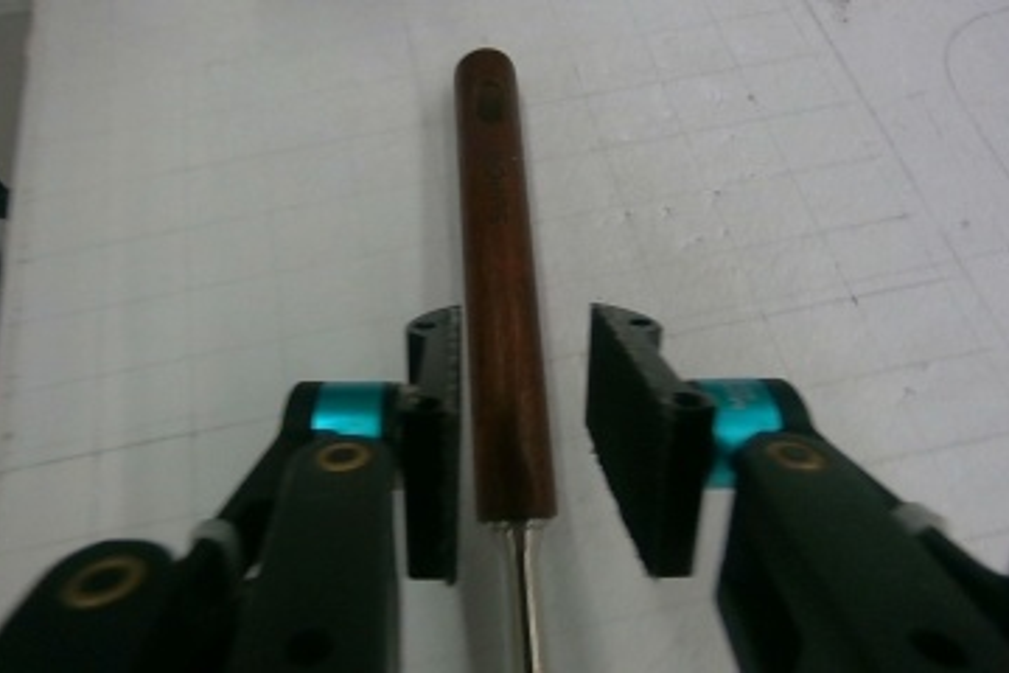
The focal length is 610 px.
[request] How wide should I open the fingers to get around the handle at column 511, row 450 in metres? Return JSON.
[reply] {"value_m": 0.016}
